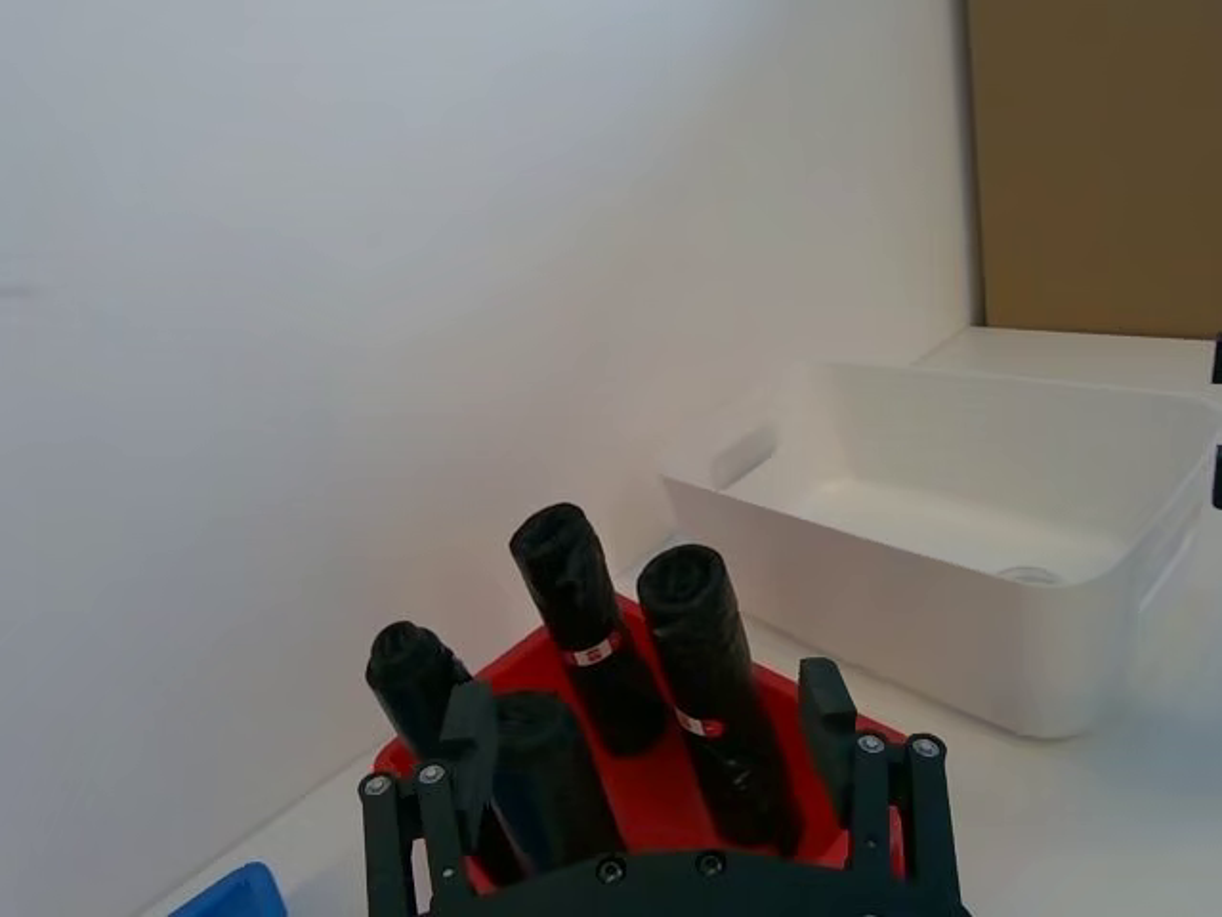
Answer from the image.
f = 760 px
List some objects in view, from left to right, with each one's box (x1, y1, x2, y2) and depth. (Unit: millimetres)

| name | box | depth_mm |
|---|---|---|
| black cylindrical roll | [365, 621, 523, 886] | 336 |
| red container | [374, 598, 903, 867] | 425 |
| black cylindrical roll | [493, 692, 624, 875] | 269 |
| black cylindrical roll | [510, 504, 666, 755] | 382 |
| black cylindrical roll | [638, 544, 802, 854] | 318 |
| white plastic bin | [663, 365, 1222, 737] | 533 |
| brown cardboard box | [968, 0, 1222, 338] | 698 |

